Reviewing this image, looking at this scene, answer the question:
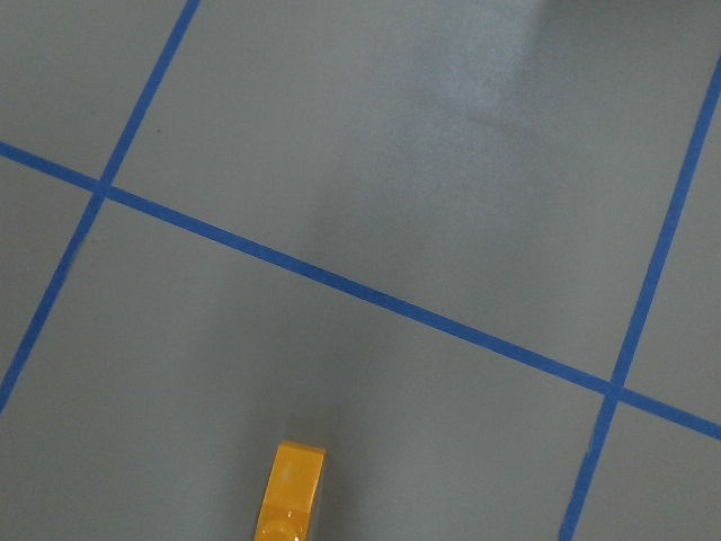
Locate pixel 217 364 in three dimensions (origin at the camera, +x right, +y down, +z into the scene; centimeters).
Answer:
(-10.3, 6.8, 37.2)

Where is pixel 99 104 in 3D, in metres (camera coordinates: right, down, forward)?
(-0.201, -0.126, 0.398)

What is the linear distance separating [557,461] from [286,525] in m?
0.189

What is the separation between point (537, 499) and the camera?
1.179 ft

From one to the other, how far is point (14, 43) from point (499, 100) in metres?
0.380

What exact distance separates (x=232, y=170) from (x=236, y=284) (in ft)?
0.282

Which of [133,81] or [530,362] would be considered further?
[133,81]

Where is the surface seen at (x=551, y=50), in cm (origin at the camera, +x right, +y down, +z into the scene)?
(14.6, -16.9, 40.2)

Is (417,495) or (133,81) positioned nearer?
(417,495)

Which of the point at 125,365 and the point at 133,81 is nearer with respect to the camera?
the point at 125,365

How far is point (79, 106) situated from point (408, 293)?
0.288 m

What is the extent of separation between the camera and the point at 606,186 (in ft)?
1.271

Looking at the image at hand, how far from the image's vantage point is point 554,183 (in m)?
0.388

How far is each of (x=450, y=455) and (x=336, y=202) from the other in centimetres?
19.9

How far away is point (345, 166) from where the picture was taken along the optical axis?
39.1 cm

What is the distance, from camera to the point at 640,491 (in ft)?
1.180

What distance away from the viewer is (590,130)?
39.3 cm

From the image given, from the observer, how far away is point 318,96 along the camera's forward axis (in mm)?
398

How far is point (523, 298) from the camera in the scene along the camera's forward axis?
0.377 metres

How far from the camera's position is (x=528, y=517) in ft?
1.174

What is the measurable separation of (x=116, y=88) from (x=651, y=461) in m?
0.478
